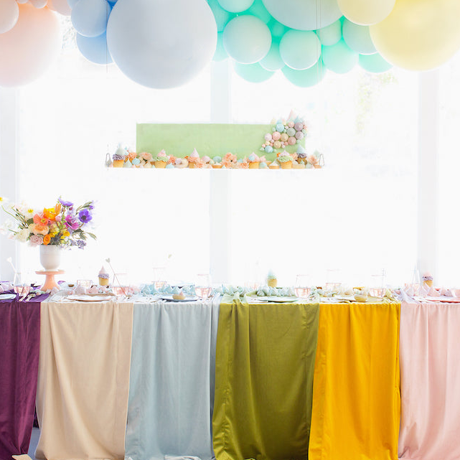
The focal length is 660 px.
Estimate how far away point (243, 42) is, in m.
3.50
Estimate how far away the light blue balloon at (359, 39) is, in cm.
360.7
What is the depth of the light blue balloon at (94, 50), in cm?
347.5
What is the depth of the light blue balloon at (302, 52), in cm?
354.7
